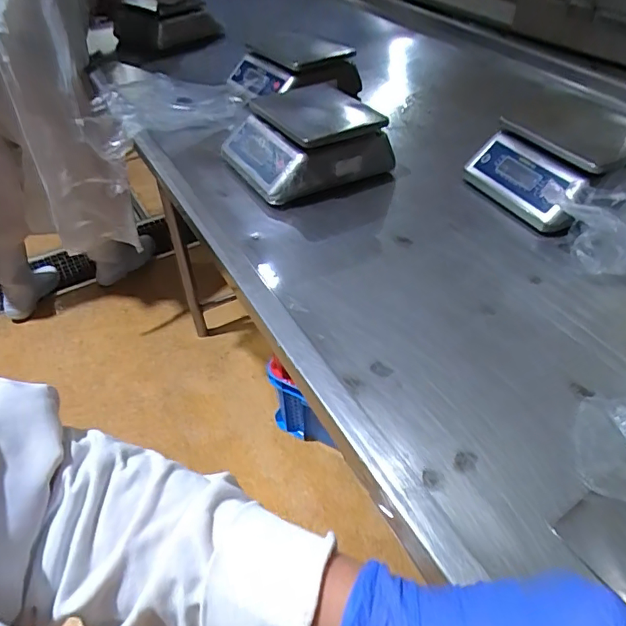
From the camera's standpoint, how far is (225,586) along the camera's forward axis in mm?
210

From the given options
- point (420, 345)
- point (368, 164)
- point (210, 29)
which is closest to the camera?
point (420, 345)

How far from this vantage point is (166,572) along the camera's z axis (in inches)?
8.56

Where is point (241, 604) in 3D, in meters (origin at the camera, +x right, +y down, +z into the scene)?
(-0.030, 0.122, 0.206)

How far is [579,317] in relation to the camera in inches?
29.17

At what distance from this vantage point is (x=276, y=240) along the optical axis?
83.8 centimetres

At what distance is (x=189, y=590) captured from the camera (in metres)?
0.215

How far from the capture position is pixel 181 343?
5.723ft

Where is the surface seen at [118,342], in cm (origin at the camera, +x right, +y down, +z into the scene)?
(-68.3, 10.3, 172.9)

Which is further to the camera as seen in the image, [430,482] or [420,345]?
[420,345]

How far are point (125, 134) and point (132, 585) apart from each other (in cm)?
104.1

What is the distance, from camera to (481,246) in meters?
0.836

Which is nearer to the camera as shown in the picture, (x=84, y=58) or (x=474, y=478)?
(x=474, y=478)

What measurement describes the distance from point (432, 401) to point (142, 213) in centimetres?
205.3

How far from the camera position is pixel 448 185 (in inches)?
39.24

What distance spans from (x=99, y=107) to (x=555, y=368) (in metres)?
1.110

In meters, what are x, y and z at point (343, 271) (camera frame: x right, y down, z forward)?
(0.049, -0.067, 0.790)

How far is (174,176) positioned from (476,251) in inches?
22.58

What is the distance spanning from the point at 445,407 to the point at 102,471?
44.6cm

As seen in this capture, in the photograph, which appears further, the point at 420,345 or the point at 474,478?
the point at 420,345

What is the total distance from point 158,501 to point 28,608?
0.074 m

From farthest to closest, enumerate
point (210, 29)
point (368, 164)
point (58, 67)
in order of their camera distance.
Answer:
point (210, 29)
point (58, 67)
point (368, 164)

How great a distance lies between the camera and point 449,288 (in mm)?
741
